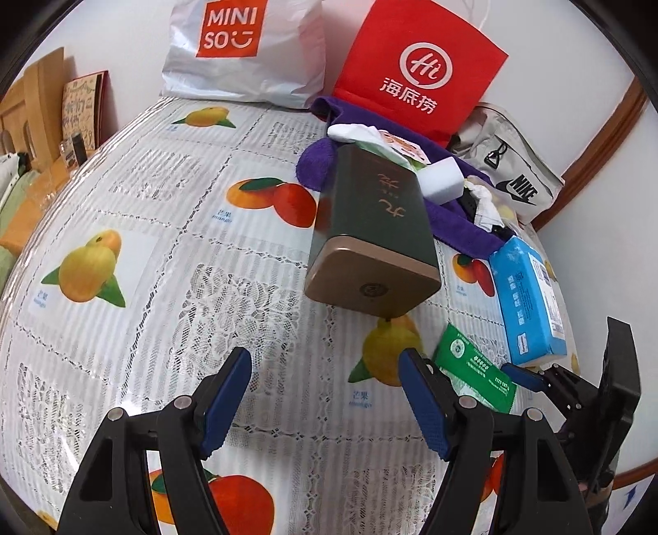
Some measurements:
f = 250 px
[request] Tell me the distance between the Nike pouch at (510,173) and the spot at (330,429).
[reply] My estimate is 21.0 inches.
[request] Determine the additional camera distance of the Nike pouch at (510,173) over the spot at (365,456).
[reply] The gap is 9.1 inches.
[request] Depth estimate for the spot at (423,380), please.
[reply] The spot at (423,380) sits about 3.4 inches away.
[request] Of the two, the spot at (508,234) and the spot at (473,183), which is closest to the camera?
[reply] The spot at (508,234), it seems.
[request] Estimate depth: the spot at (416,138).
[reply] Somewhere near 13.8 inches.
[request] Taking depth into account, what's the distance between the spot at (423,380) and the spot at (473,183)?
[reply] Around 14.8 inches, point to point.
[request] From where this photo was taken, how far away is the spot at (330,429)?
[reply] About 5.5 inches from the camera.
